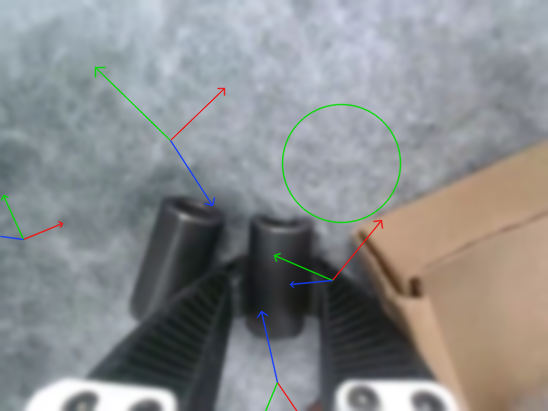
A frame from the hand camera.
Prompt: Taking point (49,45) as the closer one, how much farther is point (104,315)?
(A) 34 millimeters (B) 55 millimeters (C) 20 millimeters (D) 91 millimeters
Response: (C)

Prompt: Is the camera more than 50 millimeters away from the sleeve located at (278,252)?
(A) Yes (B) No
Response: (A)

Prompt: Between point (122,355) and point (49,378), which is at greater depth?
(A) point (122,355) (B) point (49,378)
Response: (B)

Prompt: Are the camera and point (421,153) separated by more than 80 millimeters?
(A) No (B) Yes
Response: (B)

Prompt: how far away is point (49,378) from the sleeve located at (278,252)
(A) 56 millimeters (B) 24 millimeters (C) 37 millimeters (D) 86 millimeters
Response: (D)

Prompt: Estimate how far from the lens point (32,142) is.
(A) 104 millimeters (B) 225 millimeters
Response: (A)

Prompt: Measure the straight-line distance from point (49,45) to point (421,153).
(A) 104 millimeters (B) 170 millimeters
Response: (A)

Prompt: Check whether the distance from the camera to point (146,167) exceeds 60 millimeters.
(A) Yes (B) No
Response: (A)

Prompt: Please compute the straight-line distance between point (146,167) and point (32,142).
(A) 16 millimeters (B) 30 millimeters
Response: (B)

